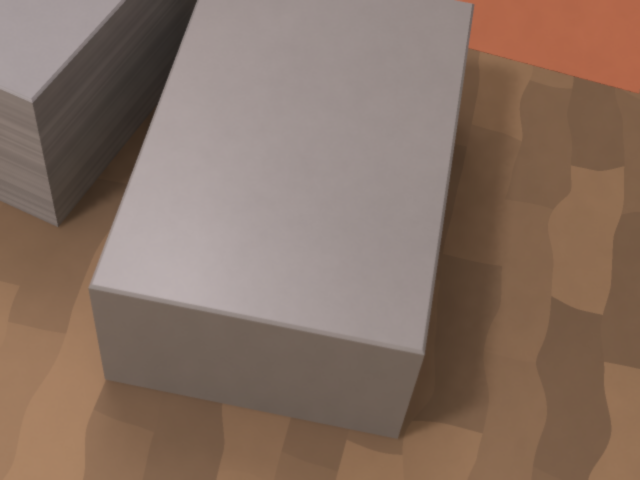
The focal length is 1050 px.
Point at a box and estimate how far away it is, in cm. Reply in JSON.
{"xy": [289, 210], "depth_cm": 28.1}
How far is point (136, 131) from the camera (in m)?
0.358
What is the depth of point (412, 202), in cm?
28.6
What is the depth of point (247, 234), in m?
0.276
